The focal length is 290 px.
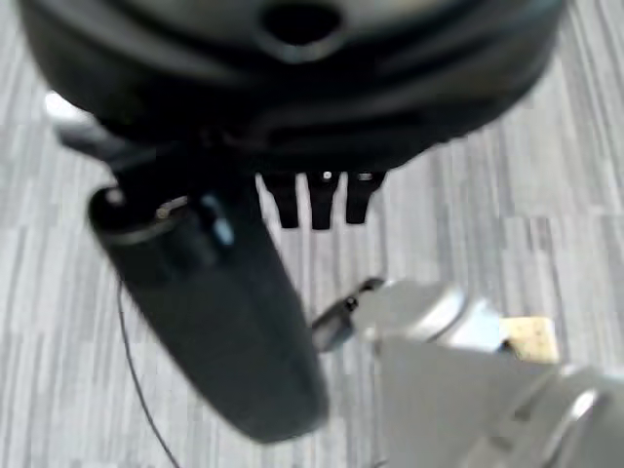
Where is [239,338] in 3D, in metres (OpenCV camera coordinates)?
(-0.018, 0.023, 0.073)

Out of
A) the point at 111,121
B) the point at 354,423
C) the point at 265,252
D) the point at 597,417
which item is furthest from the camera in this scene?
the point at 354,423

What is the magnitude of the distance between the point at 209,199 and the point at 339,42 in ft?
0.12

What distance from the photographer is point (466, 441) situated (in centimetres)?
15.6

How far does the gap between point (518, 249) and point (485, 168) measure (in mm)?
206

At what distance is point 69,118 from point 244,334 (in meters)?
0.06

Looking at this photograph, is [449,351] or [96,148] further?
[449,351]

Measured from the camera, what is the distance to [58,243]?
2.299 feet

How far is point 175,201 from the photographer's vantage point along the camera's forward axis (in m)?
0.06

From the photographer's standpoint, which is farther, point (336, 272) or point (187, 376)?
point (336, 272)

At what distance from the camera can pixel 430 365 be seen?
19.8 centimetres

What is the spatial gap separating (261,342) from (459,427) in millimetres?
149

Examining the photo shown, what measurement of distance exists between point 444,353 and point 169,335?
179mm

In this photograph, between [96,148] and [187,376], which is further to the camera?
[187,376]

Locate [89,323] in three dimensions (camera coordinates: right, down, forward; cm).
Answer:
(-50.5, 18.0, 67.2)

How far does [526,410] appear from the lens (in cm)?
13.9

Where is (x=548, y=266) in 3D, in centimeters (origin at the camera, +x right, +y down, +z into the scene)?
(53.6, 5.1, 66.7)

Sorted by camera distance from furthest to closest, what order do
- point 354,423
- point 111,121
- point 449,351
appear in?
point 354,423
point 449,351
point 111,121

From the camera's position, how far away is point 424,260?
66.7cm

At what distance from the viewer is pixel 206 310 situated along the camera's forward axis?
67 mm

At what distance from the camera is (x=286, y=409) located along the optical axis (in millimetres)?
89

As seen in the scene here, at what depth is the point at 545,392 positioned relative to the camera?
0.14 metres

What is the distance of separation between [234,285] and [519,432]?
0.15 meters
